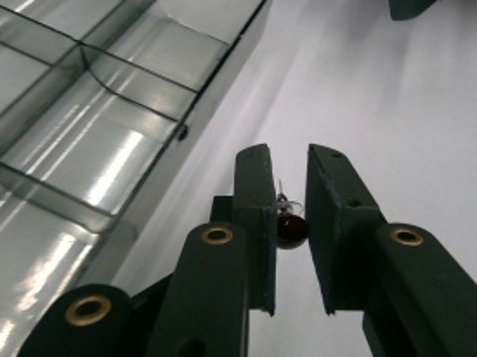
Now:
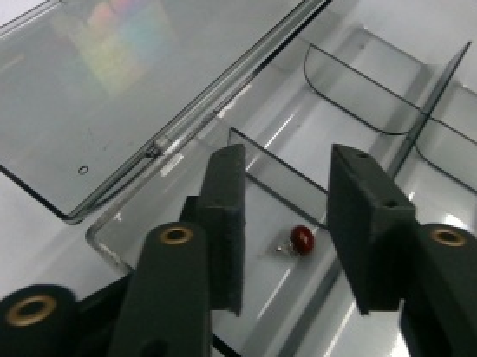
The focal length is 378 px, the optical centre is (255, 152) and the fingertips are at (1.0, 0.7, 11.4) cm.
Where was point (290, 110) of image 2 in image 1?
out of view
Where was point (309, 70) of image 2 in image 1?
out of view
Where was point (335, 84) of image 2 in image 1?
[22, 34]
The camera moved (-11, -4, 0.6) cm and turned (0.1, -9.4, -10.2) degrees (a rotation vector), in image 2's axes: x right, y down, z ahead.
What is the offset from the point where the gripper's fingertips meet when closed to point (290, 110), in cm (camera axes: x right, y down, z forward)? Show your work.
Match in image 1: out of view, so can't triangulate
Estimated depth ≈ 17.9 cm
Right of the camera = (x - centre x) × depth / focal length = (290 - 255) × 17.9 / 378 = 1.7 cm
Down from the camera = (y - centre y) × depth / focal length = (110 - 152) × 17.9 / 378 = -2.0 cm
Offset = (right, down, depth) - fingertips = (1.7, -2.0, 17.9) - (1.0, 0.7, 11.4) = (0.7, -2.7, 6.5) cm
If I closed now, would that point be between the fingertips? no
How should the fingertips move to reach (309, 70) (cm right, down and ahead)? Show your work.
Match in image 1: out of view, so can't triangulate
Estimated depth ≈ 18.0 cm
Right of the camera = (x - centre x) × depth / focal length = (309 - 255) × 18.0 / 378 = 2.6 cm
Down from the camera = (y - centre y) × depth / focal length = (70 - 152) × 18.0 / 378 = -3.9 cm
Offset = (right, down, depth) - fingertips = (2.6, -3.9, 18.0) - (1.0, 0.7, 11.4) = (1.6, -4.6, 6.6) cm
If I closed now, would that point be between the fingertips? no
